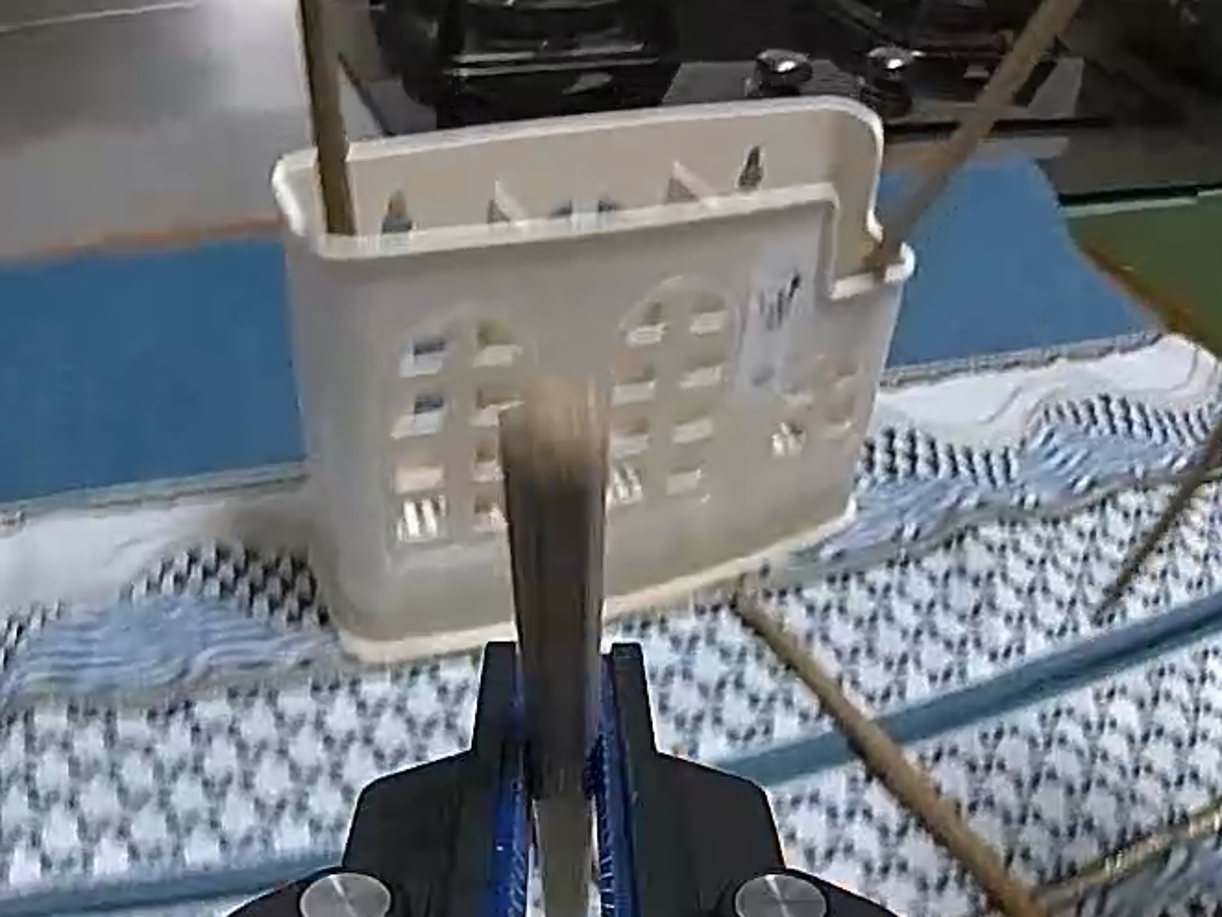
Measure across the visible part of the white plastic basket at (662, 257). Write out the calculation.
Real span ≈ 15.7 cm
Opposite edges: (580, 118), (636, 605)
Apparent span = sqrt((636 - 580)^2 + (605 - 118)^2) = 490 px
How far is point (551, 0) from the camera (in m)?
0.89
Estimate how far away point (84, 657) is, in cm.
33.2
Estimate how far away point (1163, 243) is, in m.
0.93
